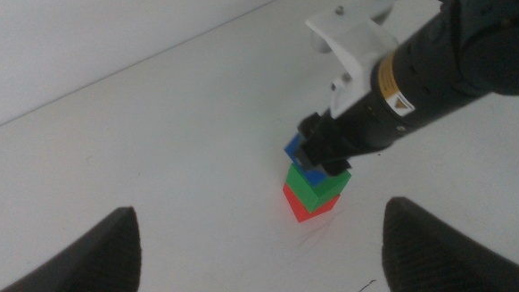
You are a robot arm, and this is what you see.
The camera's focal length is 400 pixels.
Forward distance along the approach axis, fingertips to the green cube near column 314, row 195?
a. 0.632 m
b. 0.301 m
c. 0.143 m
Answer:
b.
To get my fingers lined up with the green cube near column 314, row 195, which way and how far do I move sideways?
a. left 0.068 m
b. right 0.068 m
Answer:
b.
